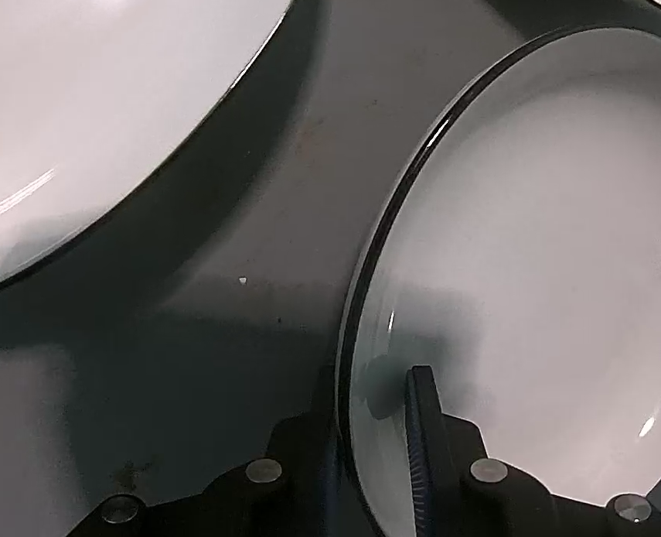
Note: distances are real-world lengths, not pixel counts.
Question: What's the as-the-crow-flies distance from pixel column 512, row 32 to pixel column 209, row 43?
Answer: 93 mm

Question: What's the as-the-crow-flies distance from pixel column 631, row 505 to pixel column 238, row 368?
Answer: 93 mm

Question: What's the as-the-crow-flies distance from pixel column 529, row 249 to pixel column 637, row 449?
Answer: 100 mm

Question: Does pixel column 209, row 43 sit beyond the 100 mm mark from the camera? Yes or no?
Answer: No

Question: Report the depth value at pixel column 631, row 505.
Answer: 59 mm

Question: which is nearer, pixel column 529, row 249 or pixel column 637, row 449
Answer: Pixel column 529, row 249

